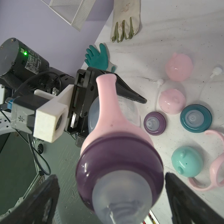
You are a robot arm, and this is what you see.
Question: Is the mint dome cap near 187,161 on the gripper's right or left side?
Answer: Right, that's it.

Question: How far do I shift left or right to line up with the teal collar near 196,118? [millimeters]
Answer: Something like 208 millimeters to the right.

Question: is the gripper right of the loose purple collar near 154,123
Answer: no

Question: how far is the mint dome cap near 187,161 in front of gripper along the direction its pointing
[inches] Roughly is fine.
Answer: About 6 inches along the axis.

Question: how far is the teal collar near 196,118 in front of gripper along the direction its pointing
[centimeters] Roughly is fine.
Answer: Close to 21 centimeters.

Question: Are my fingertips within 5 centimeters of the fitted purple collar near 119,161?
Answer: yes

